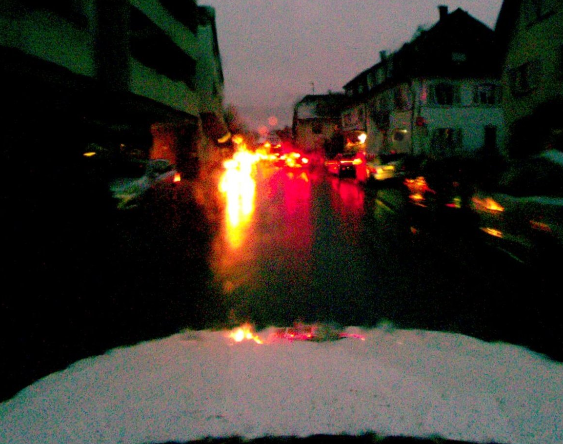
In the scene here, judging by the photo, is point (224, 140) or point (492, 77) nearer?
point (492, 77)

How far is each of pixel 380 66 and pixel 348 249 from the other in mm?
38865

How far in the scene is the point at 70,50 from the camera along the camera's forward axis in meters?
11.9

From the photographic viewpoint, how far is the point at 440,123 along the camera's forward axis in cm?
3607

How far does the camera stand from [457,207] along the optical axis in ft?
29.2

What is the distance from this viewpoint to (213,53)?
30801 millimetres

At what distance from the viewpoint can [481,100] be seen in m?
36.2

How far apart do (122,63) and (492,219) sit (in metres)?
13.6

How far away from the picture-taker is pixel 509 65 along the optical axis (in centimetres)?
2118

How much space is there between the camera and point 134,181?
12.8 m

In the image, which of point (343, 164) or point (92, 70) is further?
point (343, 164)

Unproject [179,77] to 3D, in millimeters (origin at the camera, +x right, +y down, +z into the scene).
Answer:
(-5538, -7671, 24911)

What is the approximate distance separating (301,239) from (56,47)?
7.93 metres

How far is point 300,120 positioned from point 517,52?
162 ft

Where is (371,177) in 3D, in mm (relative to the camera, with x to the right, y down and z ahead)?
(3793, -1868, 19712)

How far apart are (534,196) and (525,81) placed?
62.5 feet

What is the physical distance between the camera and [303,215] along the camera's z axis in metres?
11.3

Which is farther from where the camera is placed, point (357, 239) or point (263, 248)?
point (357, 239)

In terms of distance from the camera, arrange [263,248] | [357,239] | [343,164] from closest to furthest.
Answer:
[263,248] < [357,239] < [343,164]

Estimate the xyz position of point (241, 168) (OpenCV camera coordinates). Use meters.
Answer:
(-3.62, -4.85, 42.69)

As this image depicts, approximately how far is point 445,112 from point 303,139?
1354 inches

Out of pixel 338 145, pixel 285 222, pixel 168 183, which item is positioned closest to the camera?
pixel 285 222

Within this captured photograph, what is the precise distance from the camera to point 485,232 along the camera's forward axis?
6.40m
